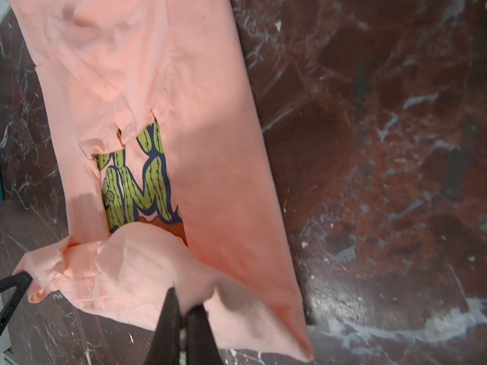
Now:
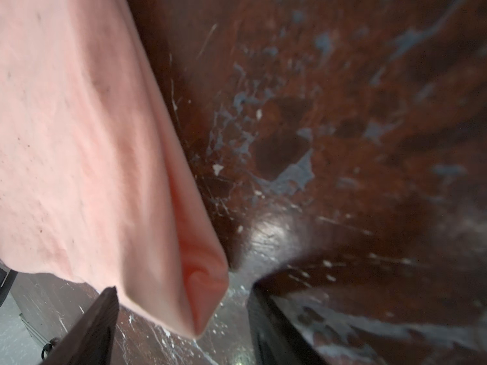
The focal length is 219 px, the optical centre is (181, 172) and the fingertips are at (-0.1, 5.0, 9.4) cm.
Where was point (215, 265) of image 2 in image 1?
[298, 307]
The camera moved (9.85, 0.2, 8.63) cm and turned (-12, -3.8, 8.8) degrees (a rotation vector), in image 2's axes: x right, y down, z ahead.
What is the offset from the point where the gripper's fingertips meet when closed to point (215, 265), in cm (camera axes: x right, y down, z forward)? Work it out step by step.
Same point in image 1: (298, 307)
Lens distortion: small
Without the rotation = (298, 307) rotated by (12, 3.8, -8.8) degrees = (321, 235)
Shift in x = 321 - 215 = 106 px
Pixels from centre = 321 - 181 = 140 px
Depth = (focal length × move right - pixels from centre × move ahead) / shift = (219 × 9.85 - 140 × 8.63) / 106 = (2157.15 - 1208.2) / 106 = 948.95 / 106 = 9.0 cm
Right of the camera ≈ 1.4 cm
Down from the camera ≈ 3.5 cm
Offset = (right, down, depth) - fingertips = (1.4, 3.5, 9.0) - (-0.1, 5.0, 9.4) = (1.5, -1.5, -0.4) cm
Between the fingers? maybe
